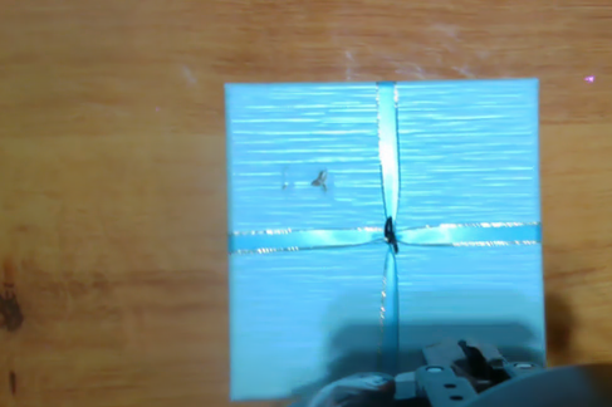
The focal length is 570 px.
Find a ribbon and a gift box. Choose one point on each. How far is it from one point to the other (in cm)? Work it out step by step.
Ribbon: at (456, 234), depth ≈ 27.0 cm
Gift box: at (386, 212), depth ≈ 27.0 cm
Difference across the image ≈ 3.5 cm
Depth difference = 27.0 - 27.0 = 0.0 cm
Distance = √(difference across the image² + depth difference²) = √(3.5² + 0.0²) = 3.5 cm
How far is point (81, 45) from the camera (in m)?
0.349
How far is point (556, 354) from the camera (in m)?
0.345
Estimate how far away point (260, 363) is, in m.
0.268
